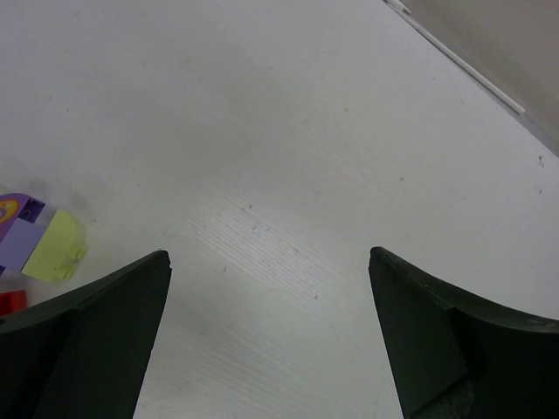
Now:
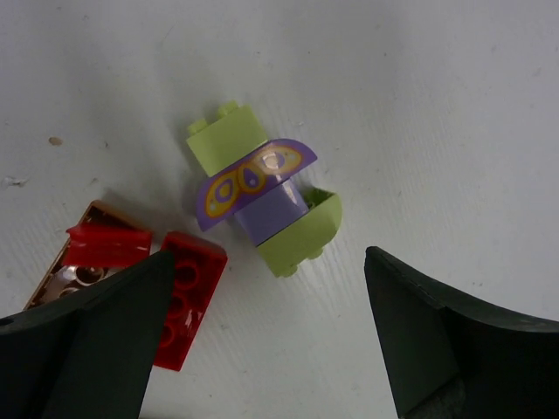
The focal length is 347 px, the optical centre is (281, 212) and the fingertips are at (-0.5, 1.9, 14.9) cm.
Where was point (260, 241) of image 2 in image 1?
[22, 265]
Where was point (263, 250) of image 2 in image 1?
[30, 271]
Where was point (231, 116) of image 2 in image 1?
out of view
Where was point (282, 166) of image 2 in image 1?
[5, 215]
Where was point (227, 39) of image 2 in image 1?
out of view
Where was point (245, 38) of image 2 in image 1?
out of view
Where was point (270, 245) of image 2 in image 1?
[33, 265]
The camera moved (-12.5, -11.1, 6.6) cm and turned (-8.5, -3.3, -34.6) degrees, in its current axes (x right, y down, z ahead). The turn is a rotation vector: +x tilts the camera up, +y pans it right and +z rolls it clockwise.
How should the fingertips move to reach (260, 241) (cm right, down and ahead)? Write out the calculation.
Match in image 1: (22, 265)
Lens distortion: small
Without the rotation = (22, 265) rotated by (8.5, 3.3, 34.6) degrees = (76, 68)
Parallax in x = 76 - 260 = -184 px
Pixels from centre = 76 - 281 = -205 px
Depth = (focal length × move right - pixels from centre × move ahead) / parallax = (347 × (-12.5) - (-205) × 6.6) / (-184) = (-4337.5 - (-1353)) / (-184) = -2984.5 / (-184) = 16.2 cm
Right of the camera = (x - centre x) × depth / focal length = (260 - 281) × 16.2 / 347 = -1.0 cm
Down from the camera = (y - centre y) × depth / focal length = (241 - 212) × 16.2 / 347 = 1.4 cm
Offset = (right, down, depth) - fingertips = (-1.0, 1.4, 16.2) - (-0.5, 1.9, 14.9) = (-0.5, -0.5, 1.3) cm
Between the fingers? maybe
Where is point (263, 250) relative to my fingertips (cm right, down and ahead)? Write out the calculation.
Match in image 1: (30, 271)
Lens distortion: small
Without the rotation = (30, 271) rotated by (8.5, 3.3, 34.6) degrees = (80, 78)
Parallax in x = 80 - 263 = -183 px
Pixels from centre = 80 - 281 = -201 px
Depth = (focal length × move right - pixels from centre × move ahead) / parallax = (347 × (-12.5) - (-201) × 6.6) / (-183) = (-4337.5 - (-1326.6)) / (-183) = -3010.9 / (-183) = 16.5 cm
Right of the camera = (x - centre x) × depth / focal length = (263 - 281) × 16.5 / 347 = -0.9 cm
Down from the camera = (y - centre y) × depth / focal length = (250 - 212) × 16.5 / 347 = 1.8 cm
Offset = (right, down, depth) - fingertips = (-0.9, 1.8, 16.5) - (-0.5, 1.9, 14.9) = (-0.4, -0.1, 1.6) cm
Between the fingers? maybe
